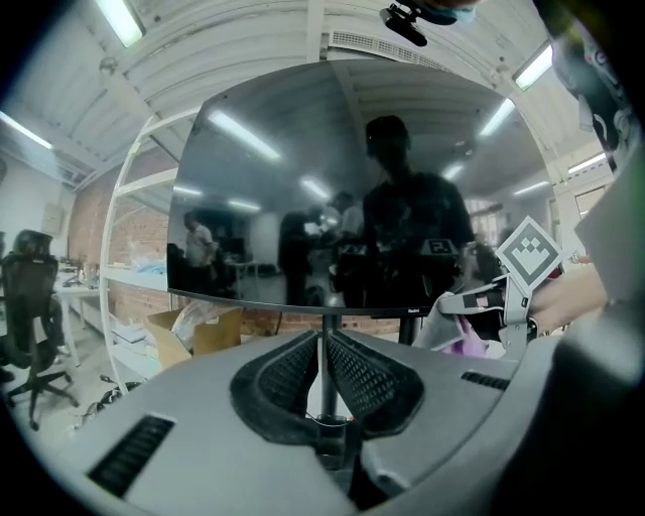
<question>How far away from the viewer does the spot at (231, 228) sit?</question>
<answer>Looks like 12.4 in.</answer>
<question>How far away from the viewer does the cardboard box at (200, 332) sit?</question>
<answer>Looks like 17.5 in.</answer>
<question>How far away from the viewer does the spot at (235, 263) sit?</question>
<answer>Looks like 12.2 in.</answer>
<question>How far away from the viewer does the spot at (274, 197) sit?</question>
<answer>Looks like 11.8 in.</answer>
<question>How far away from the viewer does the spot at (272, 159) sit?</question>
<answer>Looks like 12.0 in.</answer>
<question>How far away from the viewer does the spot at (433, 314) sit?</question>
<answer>Looks like 8.8 in.</answer>
